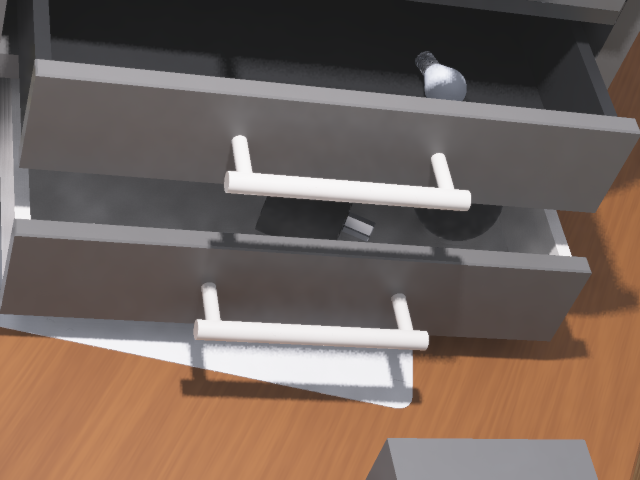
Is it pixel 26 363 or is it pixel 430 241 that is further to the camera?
pixel 430 241

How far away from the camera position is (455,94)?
87.6cm

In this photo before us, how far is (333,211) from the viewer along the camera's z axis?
889mm

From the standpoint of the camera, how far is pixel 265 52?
88.3 cm

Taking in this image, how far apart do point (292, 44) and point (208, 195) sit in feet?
0.342

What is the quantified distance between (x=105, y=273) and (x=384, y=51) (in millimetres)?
229

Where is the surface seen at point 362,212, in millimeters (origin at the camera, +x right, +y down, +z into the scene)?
(26, -17, 942)

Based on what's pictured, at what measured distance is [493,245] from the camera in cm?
95.4

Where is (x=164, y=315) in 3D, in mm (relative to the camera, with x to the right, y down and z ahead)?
(-86, 42, 838)

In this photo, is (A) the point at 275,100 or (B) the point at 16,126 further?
(B) the point at 16,126

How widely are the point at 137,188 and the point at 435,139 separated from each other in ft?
0.652

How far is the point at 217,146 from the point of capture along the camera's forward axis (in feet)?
2.565

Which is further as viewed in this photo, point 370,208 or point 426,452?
point 370,208

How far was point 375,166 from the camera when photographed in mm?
811

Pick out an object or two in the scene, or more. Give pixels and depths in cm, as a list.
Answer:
- bulb (440, 79): 87.5 cm

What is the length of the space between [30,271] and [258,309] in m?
0.130

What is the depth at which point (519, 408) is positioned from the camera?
898 millimetres

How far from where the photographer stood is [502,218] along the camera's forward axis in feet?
3.172
